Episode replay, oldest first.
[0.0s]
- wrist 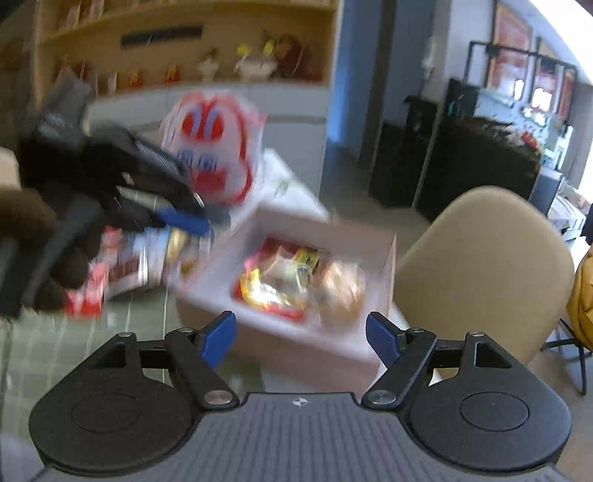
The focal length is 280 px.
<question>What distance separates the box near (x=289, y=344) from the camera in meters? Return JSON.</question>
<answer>{"result_m": 0.222}</answer>
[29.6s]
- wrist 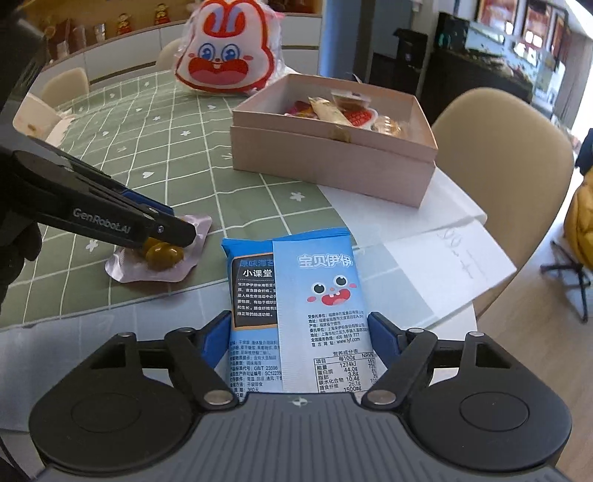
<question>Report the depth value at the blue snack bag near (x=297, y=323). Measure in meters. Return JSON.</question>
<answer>{"result_m": 0.130}</answer>
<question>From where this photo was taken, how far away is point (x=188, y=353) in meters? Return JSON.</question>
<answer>{"result_m": 0.075}</answer>
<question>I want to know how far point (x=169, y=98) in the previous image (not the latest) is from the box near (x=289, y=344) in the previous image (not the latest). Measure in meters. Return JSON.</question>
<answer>{"result_m": 1.333}</answer>
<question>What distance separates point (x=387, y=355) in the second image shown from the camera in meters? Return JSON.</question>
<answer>{"result_m": 0.105}</answer>
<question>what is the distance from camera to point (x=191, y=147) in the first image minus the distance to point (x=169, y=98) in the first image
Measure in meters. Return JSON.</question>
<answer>{"result_m": -0.667}</answer>
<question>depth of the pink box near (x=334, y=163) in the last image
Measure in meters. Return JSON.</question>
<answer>{"result_m": 0.246}</answer>
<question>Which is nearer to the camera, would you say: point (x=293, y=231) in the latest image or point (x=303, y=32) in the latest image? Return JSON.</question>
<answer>{"result": "point (x=293, y=231) in the latest image"}</answer>
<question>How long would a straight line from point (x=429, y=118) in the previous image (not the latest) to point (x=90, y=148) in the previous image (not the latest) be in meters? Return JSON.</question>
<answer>{"result_m": 2.281}</answer>
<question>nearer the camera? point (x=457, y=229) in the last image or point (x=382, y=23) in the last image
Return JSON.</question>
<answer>{"result": "point (x=457, y=229) in the last image"}</answer>
